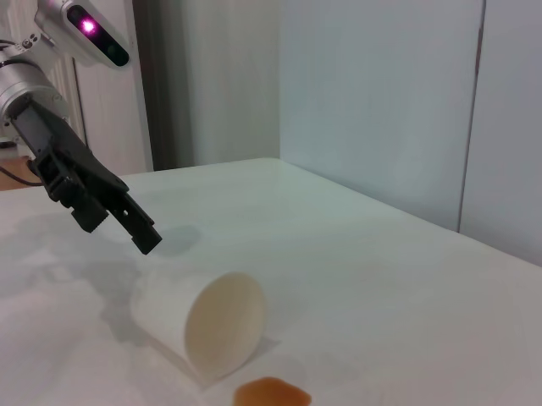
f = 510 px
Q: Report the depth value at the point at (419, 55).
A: About 57.0 cm
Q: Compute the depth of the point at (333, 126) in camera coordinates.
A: About 73.5 cm
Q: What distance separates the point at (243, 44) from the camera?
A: About 112.3 cm
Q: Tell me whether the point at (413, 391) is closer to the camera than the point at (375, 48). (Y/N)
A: Y
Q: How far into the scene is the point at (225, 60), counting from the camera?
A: About 121.3 cm
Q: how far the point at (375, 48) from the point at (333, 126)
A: About 13.8 cm
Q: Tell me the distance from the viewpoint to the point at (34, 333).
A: About 39.9 cm
